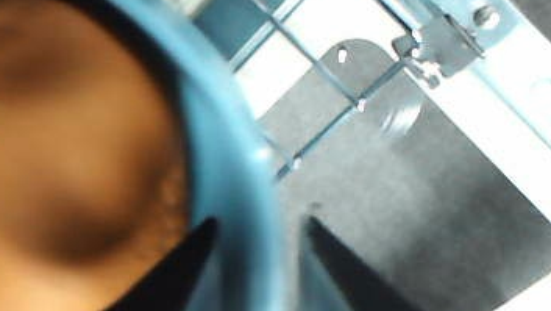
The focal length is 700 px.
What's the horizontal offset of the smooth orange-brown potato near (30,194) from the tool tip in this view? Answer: 4.3 centimetres to the left
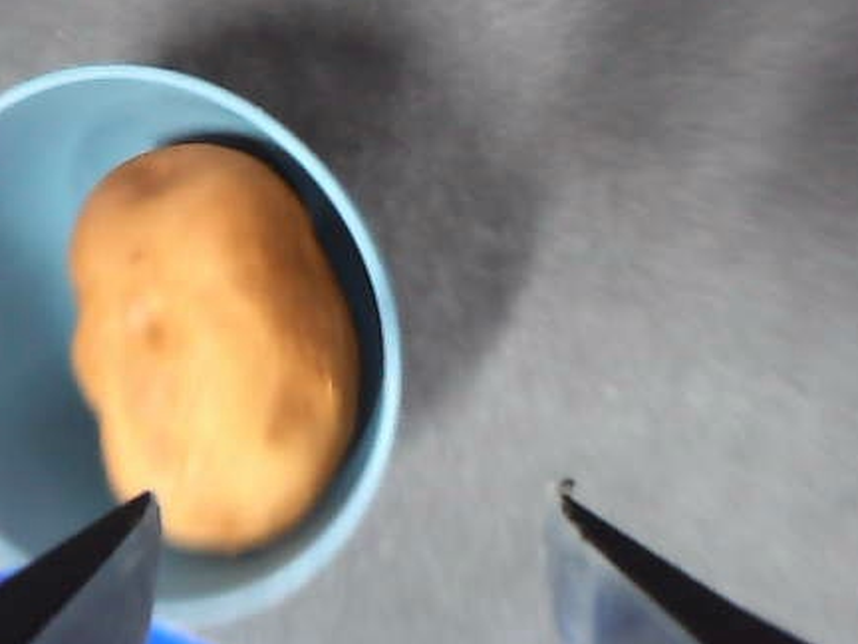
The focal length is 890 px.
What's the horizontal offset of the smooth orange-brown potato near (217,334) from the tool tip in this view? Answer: 3.1 centimetres to the left
